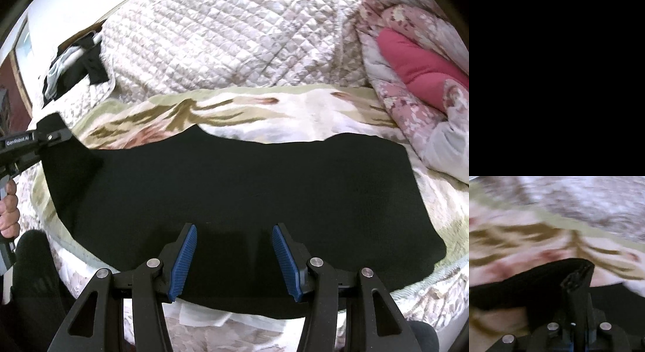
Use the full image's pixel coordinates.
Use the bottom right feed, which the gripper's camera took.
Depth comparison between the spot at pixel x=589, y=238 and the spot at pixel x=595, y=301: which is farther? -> spot at pixel x=589, y=238
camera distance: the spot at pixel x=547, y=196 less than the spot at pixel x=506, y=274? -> No
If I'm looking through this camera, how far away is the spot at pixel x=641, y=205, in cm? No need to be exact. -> 43
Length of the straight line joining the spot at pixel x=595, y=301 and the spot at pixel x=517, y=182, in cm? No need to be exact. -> 41
